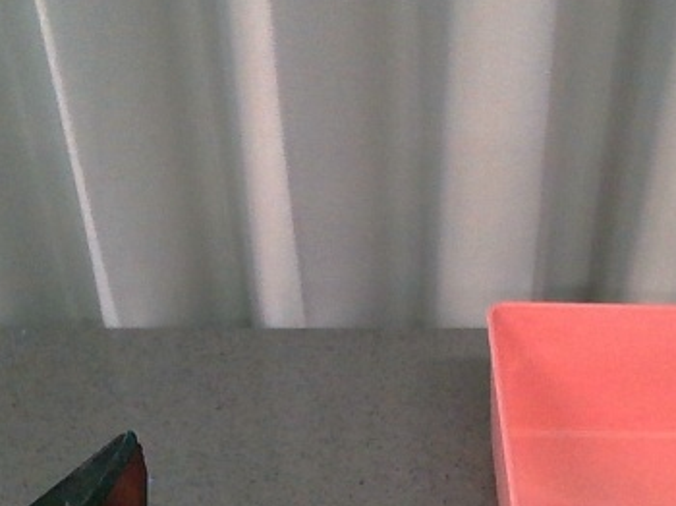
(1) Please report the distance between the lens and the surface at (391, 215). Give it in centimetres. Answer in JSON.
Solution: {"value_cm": 66.0}
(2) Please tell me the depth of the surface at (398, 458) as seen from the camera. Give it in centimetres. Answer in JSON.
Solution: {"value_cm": 52.4}
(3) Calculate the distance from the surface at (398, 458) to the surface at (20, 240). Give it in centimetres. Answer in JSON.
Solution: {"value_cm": 39.8}
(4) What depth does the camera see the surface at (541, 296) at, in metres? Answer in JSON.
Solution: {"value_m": 0.673}
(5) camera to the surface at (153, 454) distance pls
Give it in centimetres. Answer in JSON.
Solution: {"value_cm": 54.2}
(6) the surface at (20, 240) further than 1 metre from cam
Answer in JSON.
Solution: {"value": false}
